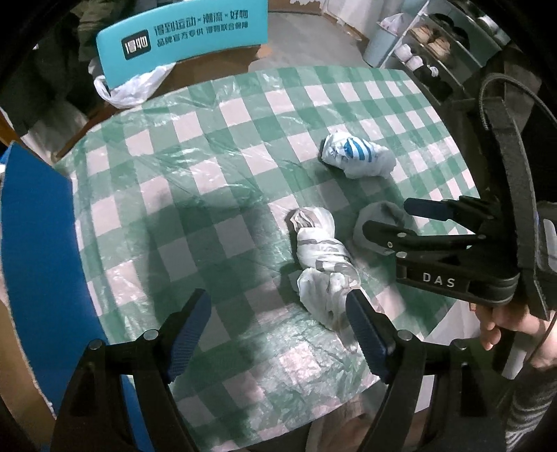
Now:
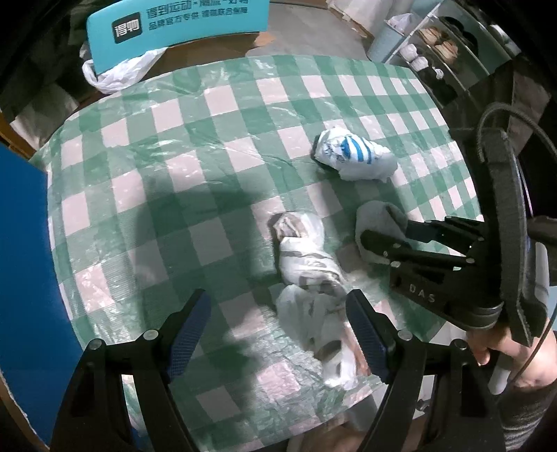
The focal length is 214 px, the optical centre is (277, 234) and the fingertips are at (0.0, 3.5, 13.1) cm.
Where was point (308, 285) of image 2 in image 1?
[324, 267]
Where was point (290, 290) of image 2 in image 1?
[308, 272]
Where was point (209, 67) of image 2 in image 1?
[221, 82]
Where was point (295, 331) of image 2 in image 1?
[315, 308]
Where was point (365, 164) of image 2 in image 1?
[366, 163]
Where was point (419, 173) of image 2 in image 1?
[418, 168]
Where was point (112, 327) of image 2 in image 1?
[143, 318]
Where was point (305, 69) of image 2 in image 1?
[306, 80]
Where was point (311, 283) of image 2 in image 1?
[326, 266]
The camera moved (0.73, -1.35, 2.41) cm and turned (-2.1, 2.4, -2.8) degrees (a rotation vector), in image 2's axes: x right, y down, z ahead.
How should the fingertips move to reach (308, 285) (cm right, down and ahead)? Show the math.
Same point in image 1: (324, 267)
Lens distortion: small
With the camera's turn undone = (324, 267) rotated by (2.1, -2.4, 2.8) degrees = (313, 261)
Shift in y = 261 - 285 = -24 px
Pixels from centre = 261 - 234 = 27 px
Depth = (focal length * move down - pixels from centre * move ahead) / shift = (214 * (-1.35) - 27 * 2.41) / (-24) = (-288.9 - 65.07) / (-24) = -353.97 / (-24) = 14.7 cm
Right of the camera = (x - centre x) * depth / focal length = (308 - 277) * 14.7 / 214 = 2.1 cm
Down from the camera = (y - centre y) * depth / focal length = (285 - 234) * 14.7 / 214 = 3.5 cm
Offset = (right, down, depth) - fingertips = (2.1, 3.5, 14.7) - (0.0, 3.5, 13.1) = (2.1, 0.0, 1.6) cm
Would the fingertips close on that exact spot? no
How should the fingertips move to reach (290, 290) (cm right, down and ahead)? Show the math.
Same point in image 1: (308, 272)
Lens distortion: small
With the camera's turn undone = (308, 272) rotated by (2.1, -2.4, 2.8) degrees = (297, 265)
Shift in y = 265 - 290 = -25 px
Pixels from centre = 265 - 234 = 31 px
Depth = (focal length * move down - pixels from centre * move ahead) / shift = (214 * (-1.35) - 31 * 2.41) / (-25) = (-288.9 - 74.71) / (-25) = -363.61 / (-25) = 14.5 cm
Right of the camera = (x - centre x) * depth / focal length = (290 - 277) * 14.5 / 214 = 0.9 cm
Down from the camera = (y - centre y) * depth / focal length = (290 - 234) * 14.5 / 214 = 3.8 cm
Offset = (right, down, depth) - fingertips = (0.9, 3.8, 14.5) - (0.0, 3.5, 13.1) = (0.9, 0.3, 1.4) cm
Would the fingertips close on that exact spot? maybe
